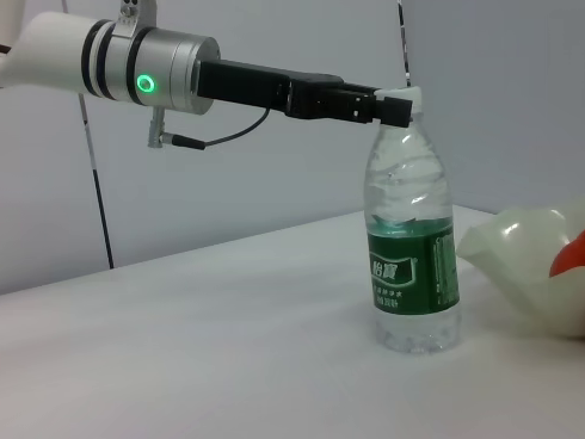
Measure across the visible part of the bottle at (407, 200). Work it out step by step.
Real size: about 17.6 cm
Opposite edges: (399, 89), (419, 352)
Apparent size = sqrt((419 - 399)^2 + (352 - 89)^2) = 264 px
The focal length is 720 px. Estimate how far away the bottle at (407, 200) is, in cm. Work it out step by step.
Distance from the camera = focal length * real size / apparent size = 720 * 17.6 / 264 = 48.0 cm
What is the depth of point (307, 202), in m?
0.913
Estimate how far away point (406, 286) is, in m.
0.475
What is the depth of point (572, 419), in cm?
38.6
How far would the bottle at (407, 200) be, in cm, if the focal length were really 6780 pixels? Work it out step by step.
Distance from the camera = focal length * real size / apparent size = 6780 * 17.6 / 264 = 452.0 cm
